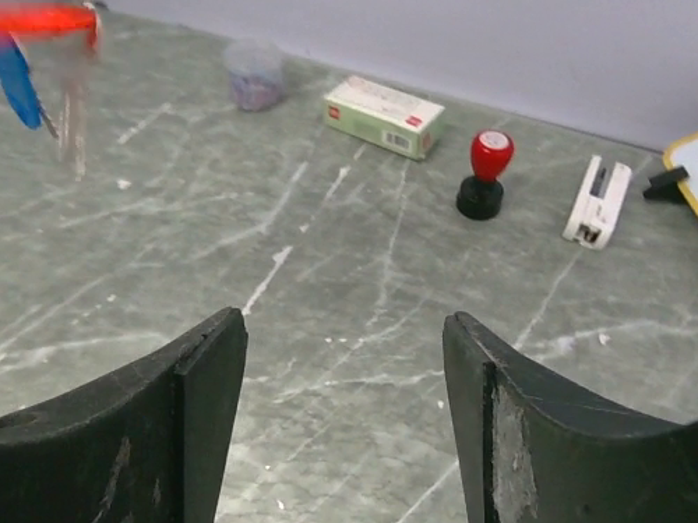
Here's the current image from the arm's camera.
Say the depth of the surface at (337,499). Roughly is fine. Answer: 33 centimetres.
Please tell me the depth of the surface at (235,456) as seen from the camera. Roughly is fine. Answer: 35 centimetres.
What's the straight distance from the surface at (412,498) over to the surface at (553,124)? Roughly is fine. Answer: 46 centimetres.
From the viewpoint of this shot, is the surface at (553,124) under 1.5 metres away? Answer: Yes.
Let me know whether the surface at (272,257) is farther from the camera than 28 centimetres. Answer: Yes.
